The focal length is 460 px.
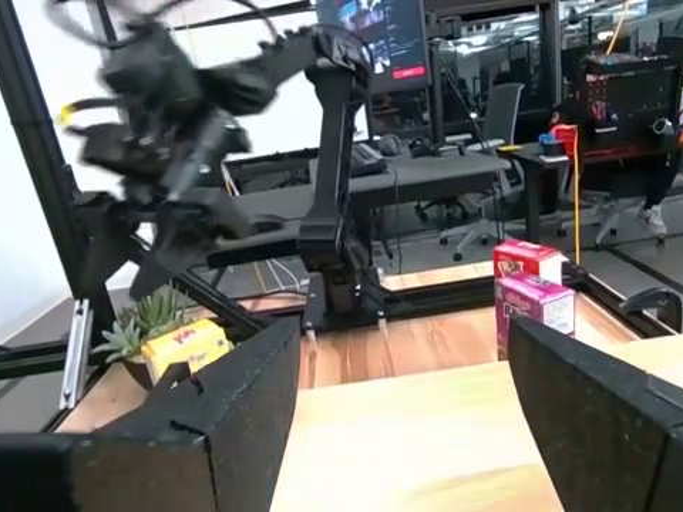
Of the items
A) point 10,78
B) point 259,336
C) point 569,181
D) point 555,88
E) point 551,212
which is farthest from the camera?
point 555,88

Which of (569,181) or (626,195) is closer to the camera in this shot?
(569,181)

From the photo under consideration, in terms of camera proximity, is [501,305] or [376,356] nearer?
[501,305]

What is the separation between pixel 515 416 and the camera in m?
0.245

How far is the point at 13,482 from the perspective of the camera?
0.120 ft

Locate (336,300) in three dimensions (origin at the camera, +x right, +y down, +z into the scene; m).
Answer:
(-0.007, 0.069, 0.707)

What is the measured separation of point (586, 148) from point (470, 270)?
6.202 feet

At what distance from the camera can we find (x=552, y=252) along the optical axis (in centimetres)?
54.9

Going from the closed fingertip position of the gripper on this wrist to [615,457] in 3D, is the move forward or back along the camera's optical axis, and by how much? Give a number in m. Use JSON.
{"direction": "back", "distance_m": 0.043}

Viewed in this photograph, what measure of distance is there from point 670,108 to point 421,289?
2252 millimetres

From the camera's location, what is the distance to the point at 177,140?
43.4 cm

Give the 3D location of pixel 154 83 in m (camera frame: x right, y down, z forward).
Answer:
(-0.162, -0.150, 0.408)

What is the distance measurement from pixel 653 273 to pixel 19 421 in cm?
310.3

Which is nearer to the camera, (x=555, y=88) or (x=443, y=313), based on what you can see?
(x=443, y=313)

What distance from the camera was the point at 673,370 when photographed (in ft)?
0.844

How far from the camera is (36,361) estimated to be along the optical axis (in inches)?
28.66

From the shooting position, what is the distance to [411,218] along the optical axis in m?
3.916

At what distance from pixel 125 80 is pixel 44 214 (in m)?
0.333

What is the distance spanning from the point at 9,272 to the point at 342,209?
9.026 feet

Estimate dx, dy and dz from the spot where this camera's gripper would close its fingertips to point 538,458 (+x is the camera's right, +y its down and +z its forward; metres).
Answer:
(0.078, 0.078, 0.107)

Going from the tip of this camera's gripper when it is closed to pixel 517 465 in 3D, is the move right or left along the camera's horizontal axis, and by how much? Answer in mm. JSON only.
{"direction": "right", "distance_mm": 67}

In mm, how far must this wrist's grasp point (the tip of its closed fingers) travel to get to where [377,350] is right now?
533

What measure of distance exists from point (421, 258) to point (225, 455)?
10.770ft

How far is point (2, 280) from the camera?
2.640m

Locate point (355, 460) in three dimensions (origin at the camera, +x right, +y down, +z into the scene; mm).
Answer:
(7, 105, 236)

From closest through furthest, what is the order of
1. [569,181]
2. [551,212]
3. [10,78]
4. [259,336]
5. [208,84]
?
1. [259,336]
2. [208,84]
3. [10,78]
4. [569,181]
5. [551,212]

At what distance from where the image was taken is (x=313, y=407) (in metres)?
0.285
